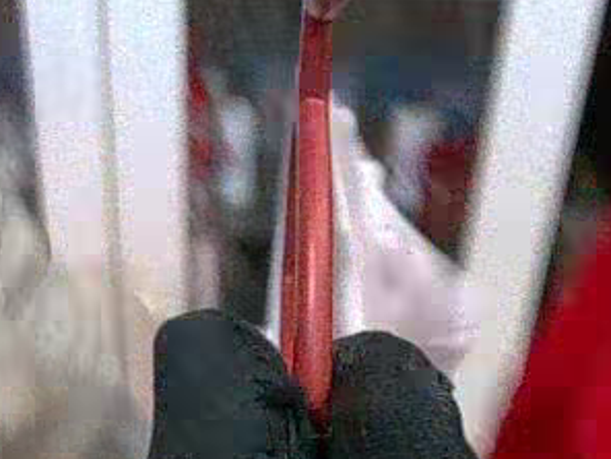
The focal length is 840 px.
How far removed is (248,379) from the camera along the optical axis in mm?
77

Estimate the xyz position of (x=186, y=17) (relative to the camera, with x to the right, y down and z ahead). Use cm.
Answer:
(-9.4, -16.6, 66.0)

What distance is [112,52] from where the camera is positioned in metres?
0.647

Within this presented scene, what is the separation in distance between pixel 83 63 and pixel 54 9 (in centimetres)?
4.5

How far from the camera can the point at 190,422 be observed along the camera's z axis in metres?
0.071

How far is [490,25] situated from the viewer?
0.641 m

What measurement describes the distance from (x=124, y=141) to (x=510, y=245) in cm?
33.7

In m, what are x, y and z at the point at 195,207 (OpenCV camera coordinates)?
(-0.100, -0.019, 0.751)

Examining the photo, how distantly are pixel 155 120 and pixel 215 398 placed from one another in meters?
0.636

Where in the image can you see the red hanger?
(310, 185)

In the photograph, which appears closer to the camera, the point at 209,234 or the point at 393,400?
the point at 393,400

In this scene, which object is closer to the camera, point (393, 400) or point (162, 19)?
point (393, 400)

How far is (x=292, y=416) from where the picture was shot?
0.239 feet

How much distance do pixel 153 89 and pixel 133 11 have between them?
6.9 cm

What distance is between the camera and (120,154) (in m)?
0.694

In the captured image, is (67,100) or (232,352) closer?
(232,352)

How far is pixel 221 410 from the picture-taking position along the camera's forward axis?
72mm

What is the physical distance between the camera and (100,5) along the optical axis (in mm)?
630
